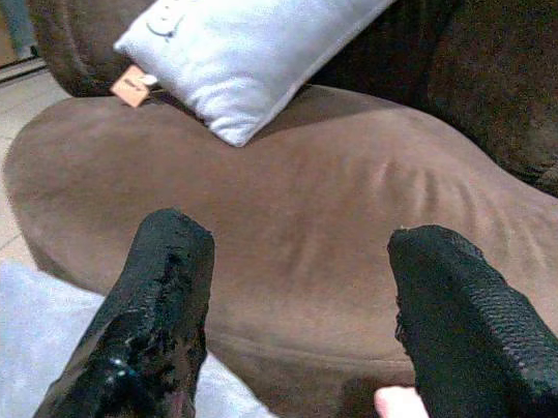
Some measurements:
Query: From where this photo was taken, how far away is the point at (467, 118) (mm)? Just the number.
Result: 611
Query: Could you estimate how far the point at (63, 177) is from the camera (mm)? Just the number.
Result: 465
Query: The point at (311, 166) is how far from the camera (mm)? Just the number.
Result: 466
Query: I'm checking: the point at (349, 179) further than 200mm from the camera?
Result: Yes.
Query: Find the depth of the point at (427, 387). (Unit: mm) Just the number.
Result: 86
Query: The point at (467, 118) to the point at (63, 177), how far (mm)? Just the number.
Result: 543
Query: From where this photo was taken, how far away is the point at (417, 370) (mm)? Just the number.
Result: 91
Query: How far does the camera sit from the point at (86, 340) (mm)? Just the number.
Result: 61
